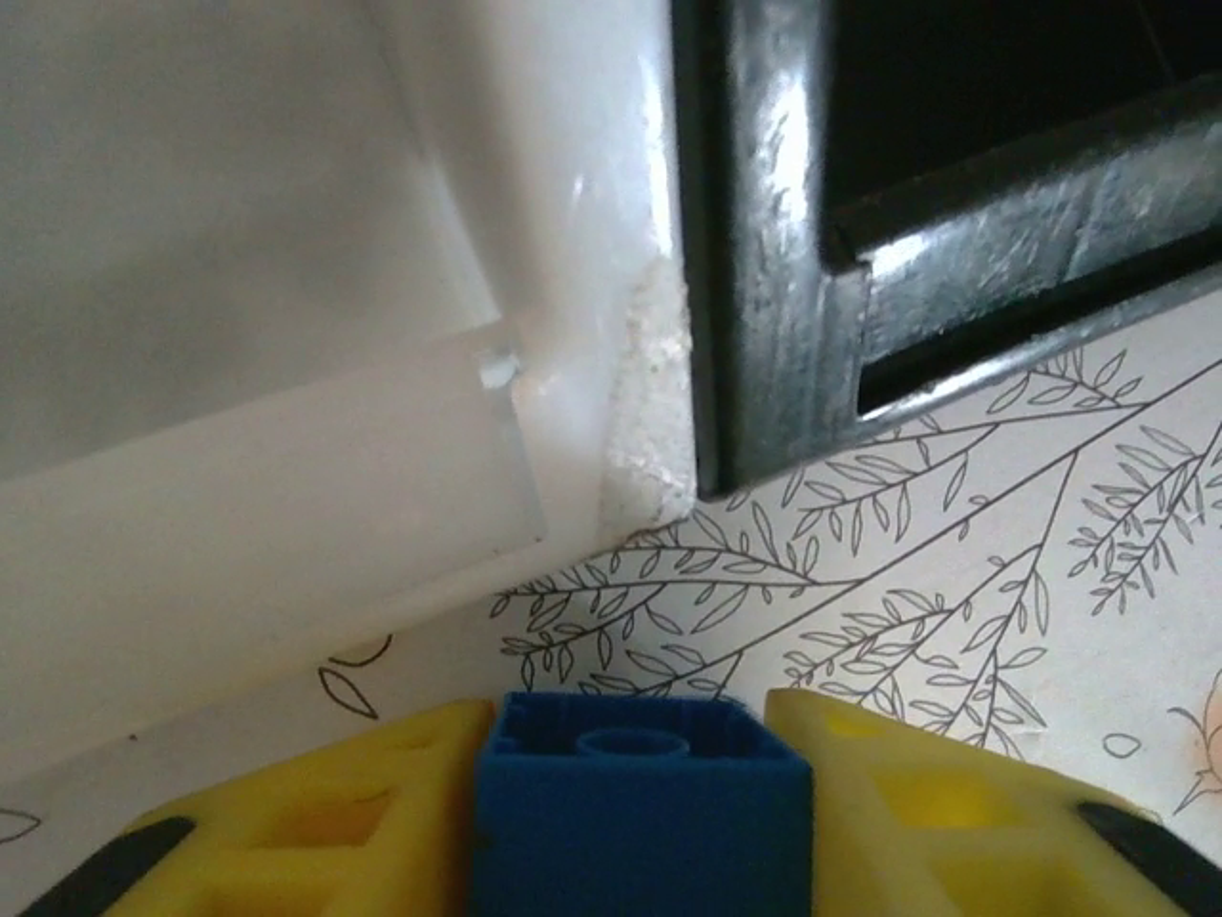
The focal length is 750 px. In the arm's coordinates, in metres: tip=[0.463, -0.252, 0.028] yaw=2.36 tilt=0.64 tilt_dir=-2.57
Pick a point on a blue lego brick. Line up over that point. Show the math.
Blue lego brick: at (636, 793)
Where the gripper would land: (631, 732)
Error right in the picture ≈ -0.004 m
Error up in the picture ≈ -0.001 m
Picture right, in the arm's axes = (cos(yaw), sin(yaw)) = (cos(2.36), sin(2.36)) = (-0.710, 0.704)
Picture up, in the arm's axes = (-sin(yaw), cos(yaw)) = (-0.704, -0.710)
Move = error right · picture right + error up · picture up = -0.004 · (-0.710, 0.704) + (-0.001) · (-0.704, -0.710) = (0.004, -0.002) m
Goal = tip + move = (0.463, -0.252) + (0.004, -0.002) = (0.467, -0.254) m
Distance to move = √(0.004² + (-0.002)²) = 0.004 m
Lined up already (within 0.02 m)? 0.004 < 0.02, so yes
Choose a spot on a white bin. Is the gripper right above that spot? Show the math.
White bin: at (268, 287)
Where the gripper would land: (631, 732)
Error right in the picture ≈ -0.046 m
Error up in the picture ≈ 0.057 m
Picture right, in the arm's axes = (cos(yaw), sin(yaw)) = (cos(2.36), sin(2.36)) = (-0.710, 0.704)
Picture up, in the arm's axes = (-sin(yaw), cos(yaw)) = (-0.704, -0.710)
Move = error right · picture right + error up · picture up = -0.046 · (-0.710, 0.704) + 0.057 · (-0.704, -0.710) = (-0.007, -0.073) m
Goal = tip + move = (0.463, -0.252) + (-0.007, -0.073) = (0.456, -0.325) m
Distance to move = √((-0.007)² + (-0.073)²) = 0.073 m
Lined up (within 0.02 m)? 0.073 ≥ 0.02, so no
